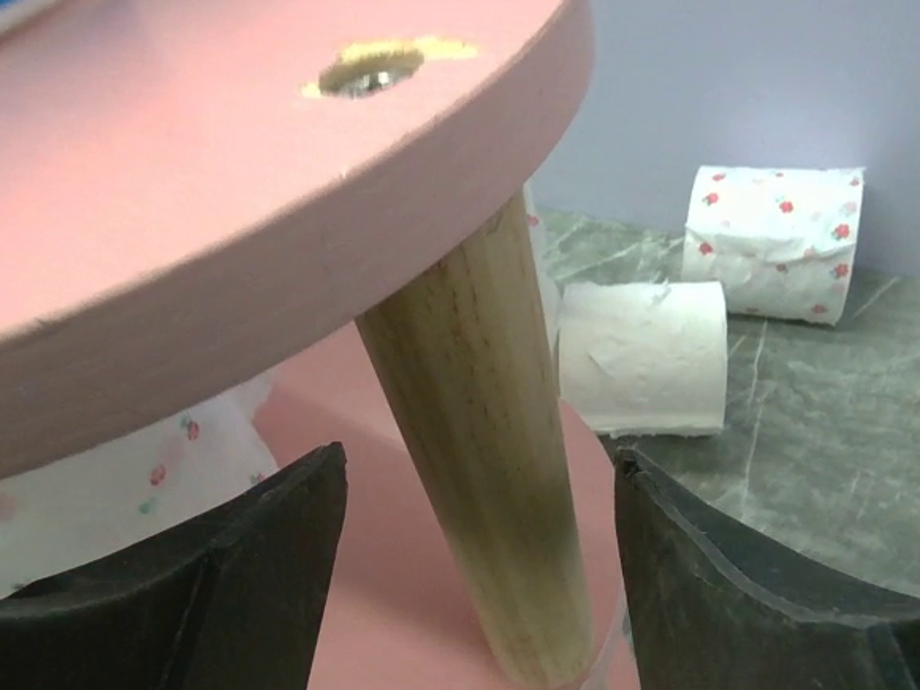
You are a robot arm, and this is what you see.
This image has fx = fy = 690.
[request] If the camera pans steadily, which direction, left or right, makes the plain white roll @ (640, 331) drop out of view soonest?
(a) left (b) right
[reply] a
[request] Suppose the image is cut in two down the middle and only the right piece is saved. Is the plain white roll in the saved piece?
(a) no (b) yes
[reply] b
